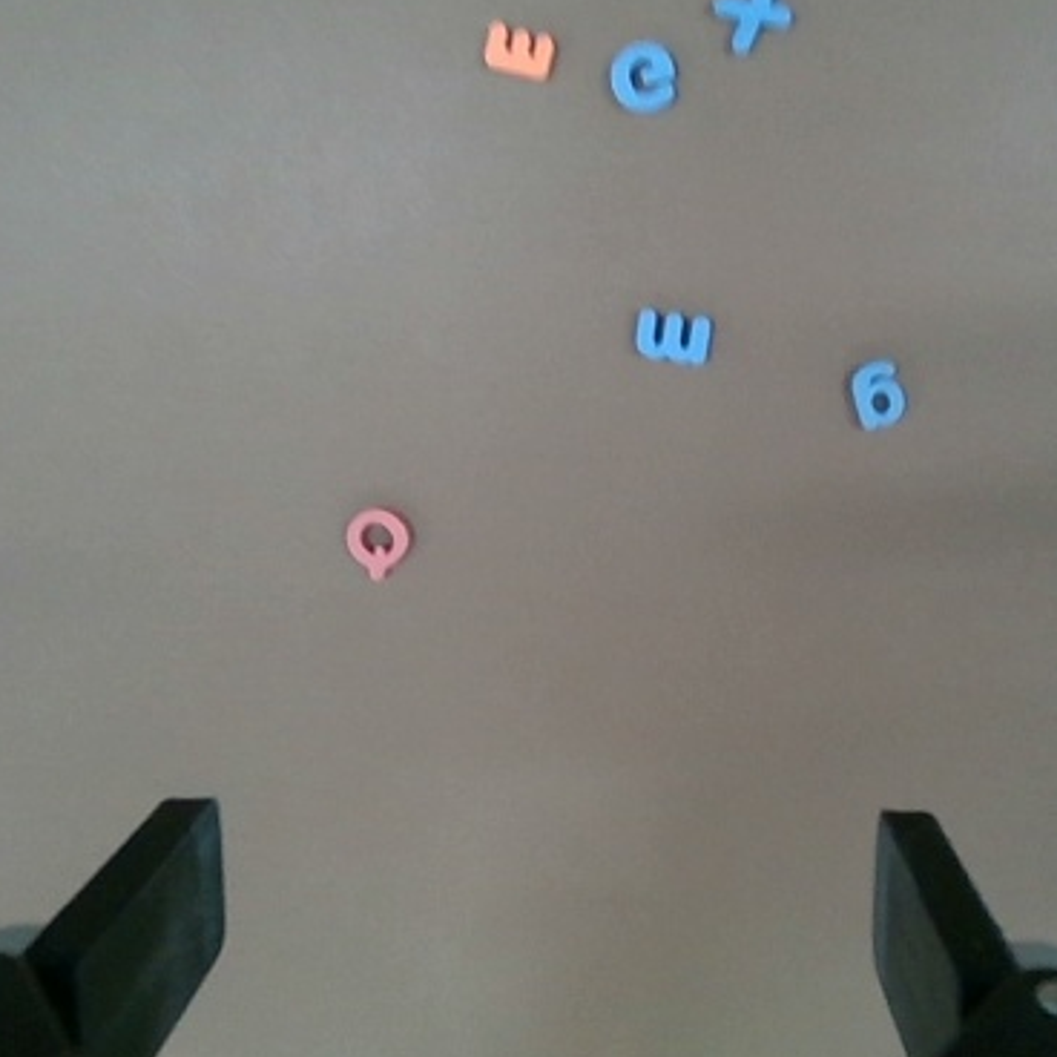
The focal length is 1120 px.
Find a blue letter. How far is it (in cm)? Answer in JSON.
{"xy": [647, 64], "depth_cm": 55.1}
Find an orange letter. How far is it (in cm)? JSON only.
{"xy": [512, 50], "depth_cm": 54.9}
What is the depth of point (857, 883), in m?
0.64
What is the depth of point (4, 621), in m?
0.62
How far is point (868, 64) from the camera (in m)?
0.55
